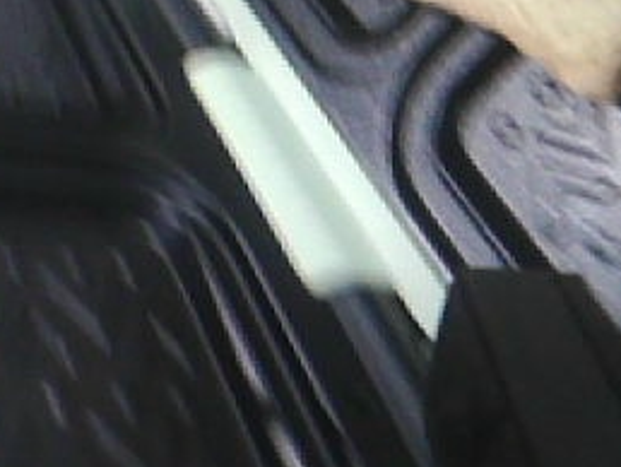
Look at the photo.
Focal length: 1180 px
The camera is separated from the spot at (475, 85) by 26 cm.
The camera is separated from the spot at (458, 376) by 11 cm.
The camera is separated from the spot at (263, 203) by 26 cm.
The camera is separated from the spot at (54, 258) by 22 cm.
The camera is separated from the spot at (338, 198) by 27 cm.
